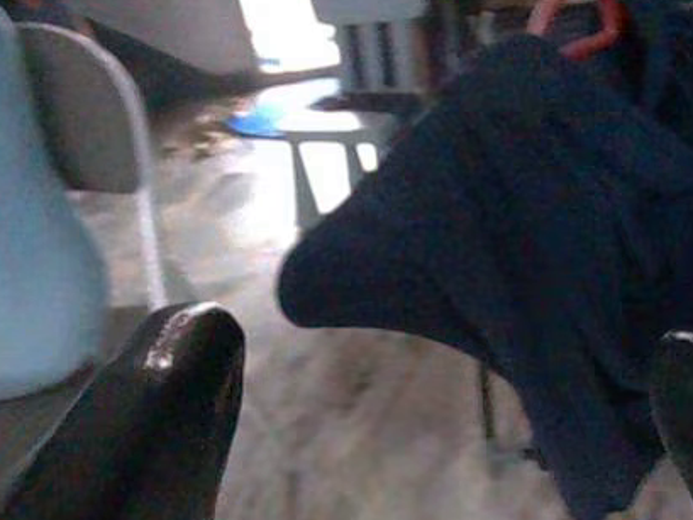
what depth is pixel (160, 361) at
0.081 meters
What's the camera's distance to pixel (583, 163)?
0.314 meters
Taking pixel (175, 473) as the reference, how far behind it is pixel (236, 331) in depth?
0.026 meters
